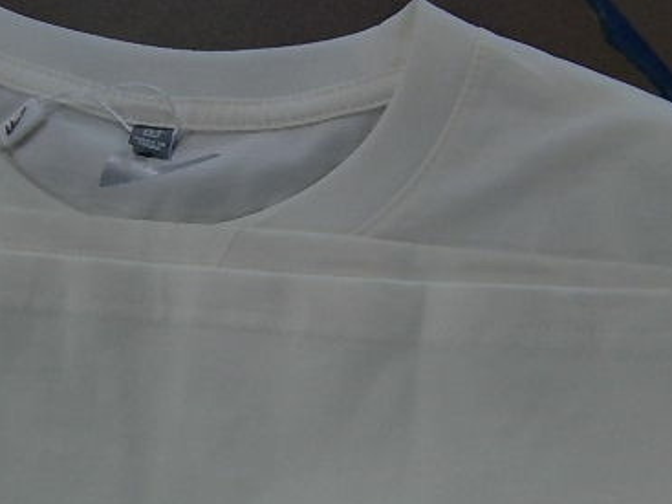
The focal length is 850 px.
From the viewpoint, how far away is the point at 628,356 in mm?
271

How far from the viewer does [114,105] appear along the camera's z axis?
0.947ft

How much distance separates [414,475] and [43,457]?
0.393ft

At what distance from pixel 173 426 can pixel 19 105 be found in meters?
0.123

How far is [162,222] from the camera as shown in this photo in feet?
0.920

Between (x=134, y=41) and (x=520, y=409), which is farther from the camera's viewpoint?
(x=134, y=41)

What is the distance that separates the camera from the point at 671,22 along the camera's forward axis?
29.4cm

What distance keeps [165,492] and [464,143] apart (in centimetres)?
14.9

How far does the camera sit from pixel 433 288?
0.276 metres

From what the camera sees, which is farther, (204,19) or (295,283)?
(204,19)

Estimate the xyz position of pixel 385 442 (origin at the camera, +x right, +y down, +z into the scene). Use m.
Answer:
(0.016, 0.060, 0.266)

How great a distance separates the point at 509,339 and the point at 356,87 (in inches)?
3.82

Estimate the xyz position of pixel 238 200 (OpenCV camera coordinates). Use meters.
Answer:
(-0.032, -0.017, 0.282)

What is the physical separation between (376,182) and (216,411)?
9.1 centimetres

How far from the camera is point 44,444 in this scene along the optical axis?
0.265m

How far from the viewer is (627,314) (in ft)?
0.895

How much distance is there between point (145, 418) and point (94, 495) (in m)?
0.030

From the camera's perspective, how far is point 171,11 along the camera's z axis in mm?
298

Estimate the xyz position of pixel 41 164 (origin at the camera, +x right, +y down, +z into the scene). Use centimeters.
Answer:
(-10.1, -3.0, 28.4)

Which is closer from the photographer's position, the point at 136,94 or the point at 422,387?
the point at 422,387

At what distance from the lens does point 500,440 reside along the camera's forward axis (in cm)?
26.6
